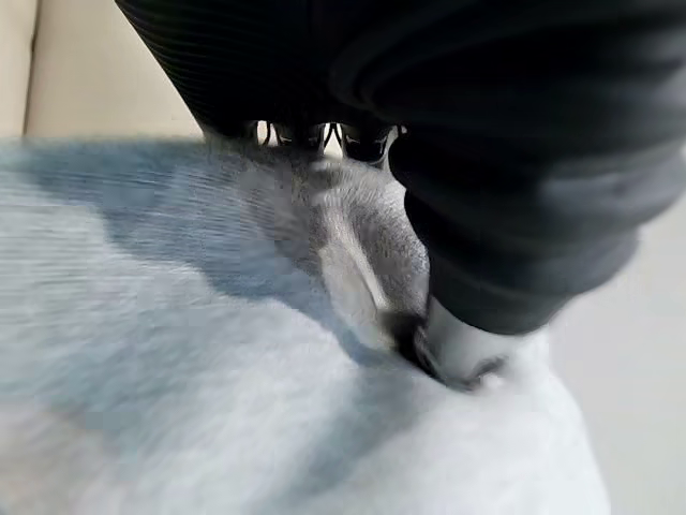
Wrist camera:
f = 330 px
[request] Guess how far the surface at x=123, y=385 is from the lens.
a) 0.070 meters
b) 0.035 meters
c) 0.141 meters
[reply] a)
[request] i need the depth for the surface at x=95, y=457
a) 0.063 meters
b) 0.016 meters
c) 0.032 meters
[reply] a)
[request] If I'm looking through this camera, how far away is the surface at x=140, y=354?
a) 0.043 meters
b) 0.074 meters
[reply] b)
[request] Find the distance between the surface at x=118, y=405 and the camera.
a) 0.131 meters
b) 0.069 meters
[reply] b)
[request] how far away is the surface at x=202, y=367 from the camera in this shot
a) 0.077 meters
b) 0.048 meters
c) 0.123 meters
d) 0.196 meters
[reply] a)
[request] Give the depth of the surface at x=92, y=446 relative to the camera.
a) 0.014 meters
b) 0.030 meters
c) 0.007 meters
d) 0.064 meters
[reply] d)
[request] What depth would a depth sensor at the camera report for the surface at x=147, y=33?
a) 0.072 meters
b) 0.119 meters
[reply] a)
